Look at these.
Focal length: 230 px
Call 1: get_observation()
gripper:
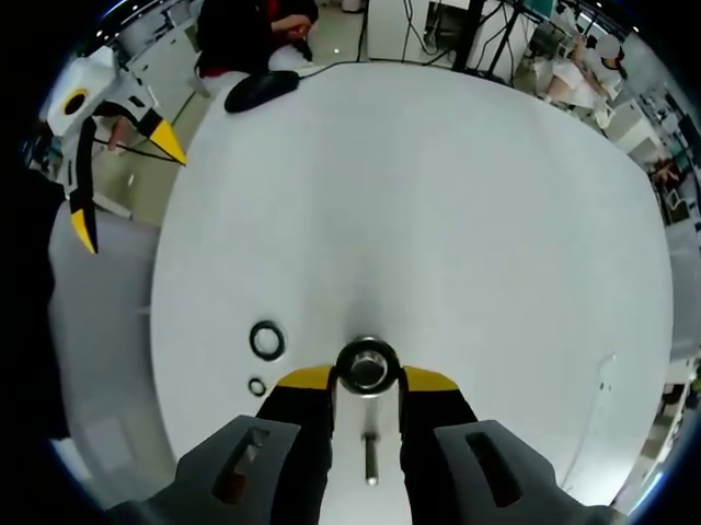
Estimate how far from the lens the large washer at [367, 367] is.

12.5 cm.

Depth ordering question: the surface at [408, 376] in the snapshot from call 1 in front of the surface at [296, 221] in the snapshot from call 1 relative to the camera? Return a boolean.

True

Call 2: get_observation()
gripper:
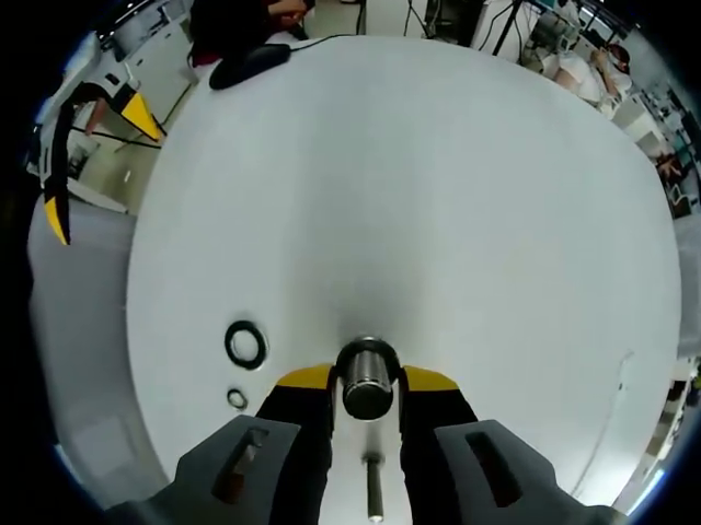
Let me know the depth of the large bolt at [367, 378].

7.9 cm.

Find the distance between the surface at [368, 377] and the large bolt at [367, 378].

0.1 cm.

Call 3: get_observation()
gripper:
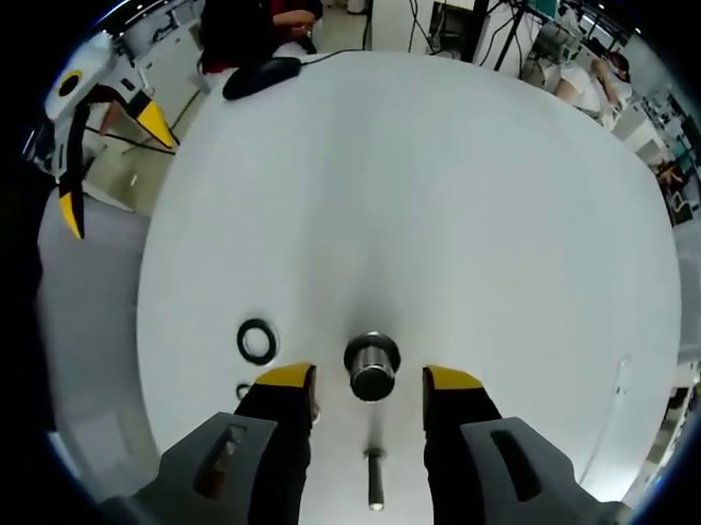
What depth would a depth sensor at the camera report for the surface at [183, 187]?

19.1 cm.

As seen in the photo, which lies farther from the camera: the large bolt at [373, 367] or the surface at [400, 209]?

The surface at [400, 209].

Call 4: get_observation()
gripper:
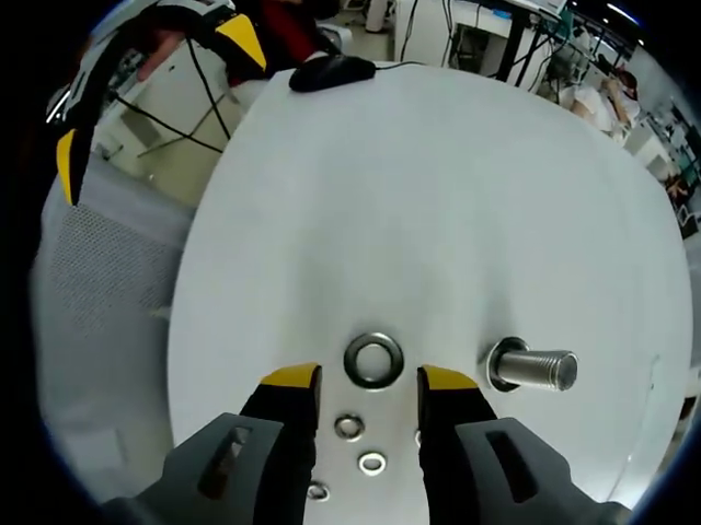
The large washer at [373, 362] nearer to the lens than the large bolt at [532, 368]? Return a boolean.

False

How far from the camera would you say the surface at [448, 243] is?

14.9 cm.

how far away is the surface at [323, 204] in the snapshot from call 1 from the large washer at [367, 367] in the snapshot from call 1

14.3 cm.

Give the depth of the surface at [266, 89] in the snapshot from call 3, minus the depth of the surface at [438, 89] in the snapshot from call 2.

4.1 cm.

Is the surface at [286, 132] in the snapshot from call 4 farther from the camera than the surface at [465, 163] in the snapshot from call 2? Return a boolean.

True

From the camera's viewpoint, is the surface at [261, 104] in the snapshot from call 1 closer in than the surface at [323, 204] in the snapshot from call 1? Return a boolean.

False

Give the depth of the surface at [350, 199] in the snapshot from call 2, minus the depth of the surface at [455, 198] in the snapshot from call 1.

-4.5 cm.

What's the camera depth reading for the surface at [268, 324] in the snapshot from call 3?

15.8 cm.

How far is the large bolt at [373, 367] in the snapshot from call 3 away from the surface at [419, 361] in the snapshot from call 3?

7.4 cm.

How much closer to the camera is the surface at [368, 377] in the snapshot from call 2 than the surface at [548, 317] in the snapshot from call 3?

6.8 cm.

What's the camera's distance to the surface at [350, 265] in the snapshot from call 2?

14.8 cm.

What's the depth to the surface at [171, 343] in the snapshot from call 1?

18.3 cm.

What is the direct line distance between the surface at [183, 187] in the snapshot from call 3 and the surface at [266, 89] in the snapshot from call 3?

15.9 cm.

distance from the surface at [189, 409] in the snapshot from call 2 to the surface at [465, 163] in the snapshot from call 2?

31.4 cm.

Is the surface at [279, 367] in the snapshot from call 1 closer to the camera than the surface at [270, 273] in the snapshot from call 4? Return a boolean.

False

